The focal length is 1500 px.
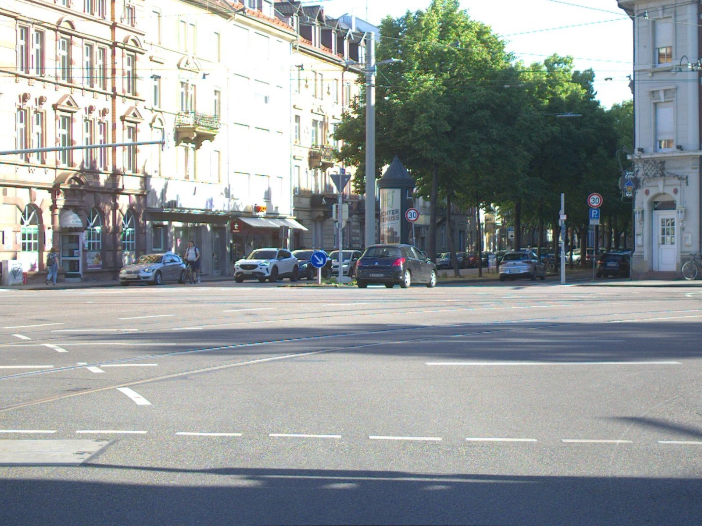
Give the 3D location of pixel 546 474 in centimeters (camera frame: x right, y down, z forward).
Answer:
(124, 134, 955)

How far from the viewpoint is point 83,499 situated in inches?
324

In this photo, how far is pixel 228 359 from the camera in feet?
57.5

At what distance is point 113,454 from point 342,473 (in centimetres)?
152

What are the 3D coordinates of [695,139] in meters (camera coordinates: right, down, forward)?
(13.28, -4.73, 57.80)

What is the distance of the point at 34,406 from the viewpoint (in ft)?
41.3

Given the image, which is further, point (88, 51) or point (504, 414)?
point (88, 51)

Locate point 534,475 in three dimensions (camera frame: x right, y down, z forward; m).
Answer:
(1.17, 1.35, 9.58)

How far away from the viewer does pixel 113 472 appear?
9117 millimetres

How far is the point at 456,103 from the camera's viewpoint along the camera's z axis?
65.9 meters

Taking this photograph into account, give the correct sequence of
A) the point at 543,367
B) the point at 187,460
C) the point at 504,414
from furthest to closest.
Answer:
the point at 543,367 > the point at 504,414 > the point at 187,460

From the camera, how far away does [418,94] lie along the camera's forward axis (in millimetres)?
67383

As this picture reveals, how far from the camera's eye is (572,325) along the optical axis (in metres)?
23.6

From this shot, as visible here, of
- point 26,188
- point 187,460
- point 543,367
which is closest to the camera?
point 187,460

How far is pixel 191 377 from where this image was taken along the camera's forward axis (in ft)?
50.0

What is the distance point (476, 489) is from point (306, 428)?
2.65m

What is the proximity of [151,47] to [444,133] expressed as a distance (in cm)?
1687

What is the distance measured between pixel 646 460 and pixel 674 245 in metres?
50.2

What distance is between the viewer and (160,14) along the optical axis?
7694cm

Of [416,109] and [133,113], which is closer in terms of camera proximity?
[416,109]

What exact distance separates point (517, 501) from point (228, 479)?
5.71 ft

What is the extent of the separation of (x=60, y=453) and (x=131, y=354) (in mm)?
8241

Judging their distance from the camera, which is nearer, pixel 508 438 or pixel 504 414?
pixel 508 438
